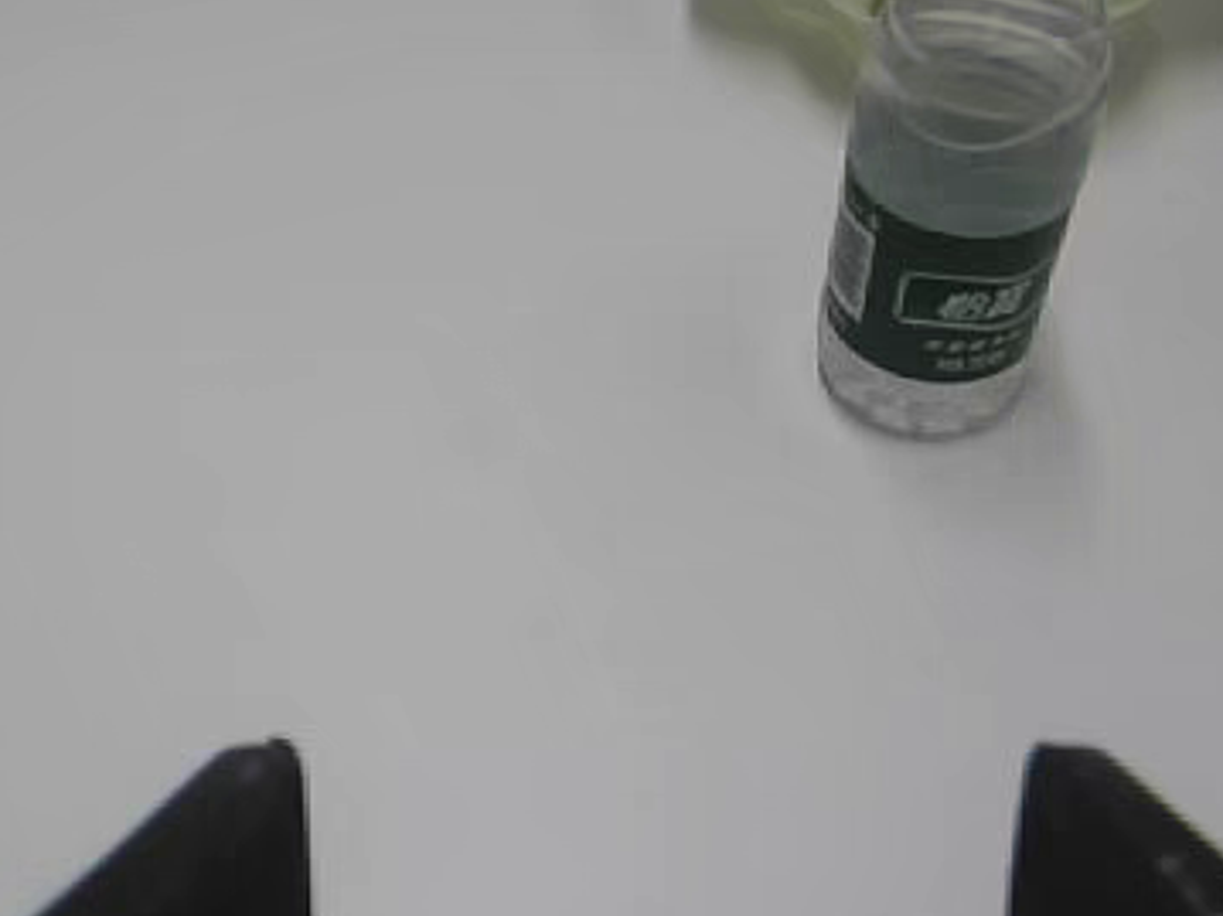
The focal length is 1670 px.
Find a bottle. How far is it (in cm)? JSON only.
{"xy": [982, 76], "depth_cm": 37.1}
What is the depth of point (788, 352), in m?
0.476
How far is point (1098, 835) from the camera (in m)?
0.101
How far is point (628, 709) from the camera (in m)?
0.396
